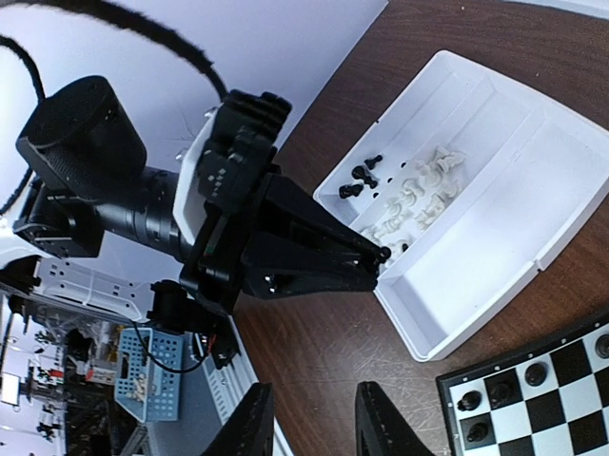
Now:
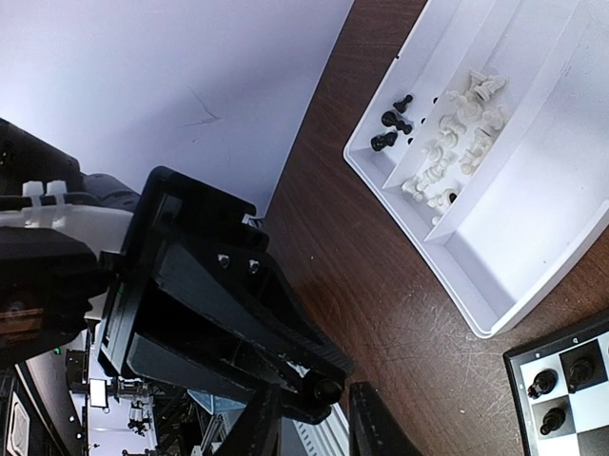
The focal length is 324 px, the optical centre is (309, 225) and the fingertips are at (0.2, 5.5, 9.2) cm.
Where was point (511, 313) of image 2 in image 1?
[444, 344]
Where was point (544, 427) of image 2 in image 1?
[470, 436]
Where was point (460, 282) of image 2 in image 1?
[403, 316]
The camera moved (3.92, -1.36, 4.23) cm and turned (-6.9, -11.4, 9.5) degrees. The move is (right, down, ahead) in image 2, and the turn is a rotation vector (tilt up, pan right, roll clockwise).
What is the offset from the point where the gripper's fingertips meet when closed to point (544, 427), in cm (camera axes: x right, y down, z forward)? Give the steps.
In image 1: (470, 436)
Lens distortion: too large to triangulate
Estimated depth ≈ 14.7 cm
Right of the camera ≈ 15.8 cm
Down from the camera ≈ 13.6 cm
From the fingertips = (right, down, depth) - fingertips = (15.8, 13.6, 14.7) - (0.2, 5.5, 9.2) = (15.6, 8.1, 5.5) cm
Between the fingers? no
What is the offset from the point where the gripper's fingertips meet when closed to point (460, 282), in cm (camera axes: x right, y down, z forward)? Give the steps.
In image 1: (403, 316)
Lens distortion: too large to triangulate
Estimated depth ≈ 24.7 cm
Right of the camera ≈ 12.6 cm
Down from the camera ≈ 4.8 cm
From the fingertips = (right, down, depth) - fingertips = (12.6, 4.8, 24.7) - (0.2, 5.5, 9.2) = (12.4, -0.7, 15.5) cm
Between the fingers? no
